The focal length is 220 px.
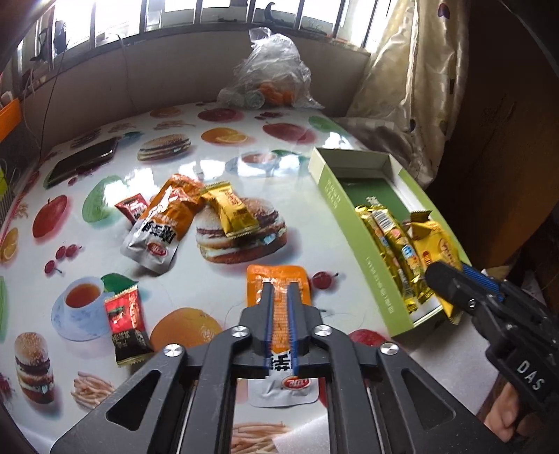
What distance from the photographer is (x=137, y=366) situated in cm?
11.9

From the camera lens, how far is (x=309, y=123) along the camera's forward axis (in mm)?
411

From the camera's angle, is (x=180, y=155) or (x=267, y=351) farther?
(x=180, y=155)

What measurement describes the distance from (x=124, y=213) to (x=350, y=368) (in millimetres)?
239

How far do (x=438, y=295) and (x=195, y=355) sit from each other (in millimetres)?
135

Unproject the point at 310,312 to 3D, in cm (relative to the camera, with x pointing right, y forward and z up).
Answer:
(1.5, 9.6, -3.6)

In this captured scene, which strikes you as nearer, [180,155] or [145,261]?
[145,261]

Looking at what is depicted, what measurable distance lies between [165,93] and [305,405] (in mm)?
643

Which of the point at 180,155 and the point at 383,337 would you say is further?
the point at 180,155

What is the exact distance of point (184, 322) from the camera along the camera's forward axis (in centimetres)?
15.2

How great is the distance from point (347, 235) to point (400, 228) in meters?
0.066

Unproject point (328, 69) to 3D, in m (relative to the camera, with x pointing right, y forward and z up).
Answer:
(0.166, 0.533, 0.536)

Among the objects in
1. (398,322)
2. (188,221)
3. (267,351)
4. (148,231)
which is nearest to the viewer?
(267,351)

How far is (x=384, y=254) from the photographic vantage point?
192mm

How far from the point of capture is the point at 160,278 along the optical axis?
6.70 inches

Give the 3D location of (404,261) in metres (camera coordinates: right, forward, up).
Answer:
(0.134, 0.198, -0.028)

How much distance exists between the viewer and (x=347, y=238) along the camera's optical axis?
22.7cm

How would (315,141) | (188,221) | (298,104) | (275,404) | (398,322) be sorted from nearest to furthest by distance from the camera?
(275,404)
(398,322)
(188,221)
(315,141)
(298,104)

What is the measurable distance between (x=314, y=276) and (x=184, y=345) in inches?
5.12

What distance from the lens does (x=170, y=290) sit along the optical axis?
0.166m

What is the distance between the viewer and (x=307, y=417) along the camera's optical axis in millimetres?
119

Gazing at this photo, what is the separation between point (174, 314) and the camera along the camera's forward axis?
0.154 metres

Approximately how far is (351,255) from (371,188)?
13.2 cm
